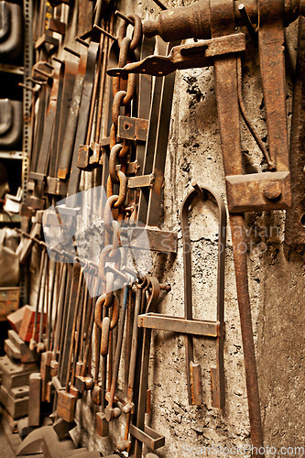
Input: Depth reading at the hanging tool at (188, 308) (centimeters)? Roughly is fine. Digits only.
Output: 101
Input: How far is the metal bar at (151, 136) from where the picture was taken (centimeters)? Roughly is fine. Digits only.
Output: 111
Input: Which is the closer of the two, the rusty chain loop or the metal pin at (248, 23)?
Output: metal pin
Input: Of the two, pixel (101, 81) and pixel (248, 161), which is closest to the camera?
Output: pixel (248, 161)
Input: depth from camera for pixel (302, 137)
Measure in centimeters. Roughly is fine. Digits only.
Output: 94
